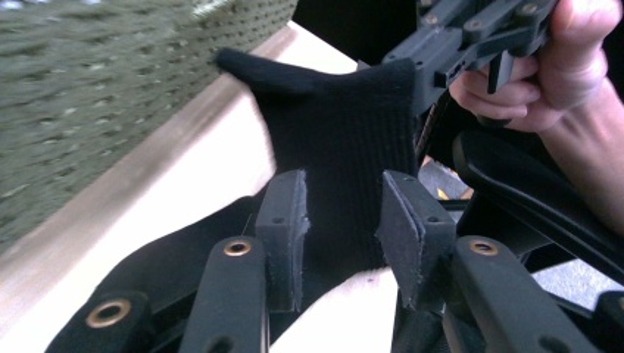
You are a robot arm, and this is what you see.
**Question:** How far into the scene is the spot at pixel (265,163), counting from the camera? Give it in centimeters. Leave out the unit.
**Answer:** 23.9

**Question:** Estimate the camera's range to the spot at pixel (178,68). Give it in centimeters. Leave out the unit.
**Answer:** 19.6

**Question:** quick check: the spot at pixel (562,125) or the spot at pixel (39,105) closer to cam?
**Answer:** spot at pixel (39,105)

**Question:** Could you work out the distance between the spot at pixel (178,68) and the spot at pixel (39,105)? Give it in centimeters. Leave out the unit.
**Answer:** 9.3

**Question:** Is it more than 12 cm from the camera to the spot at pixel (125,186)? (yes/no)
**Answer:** Yes.

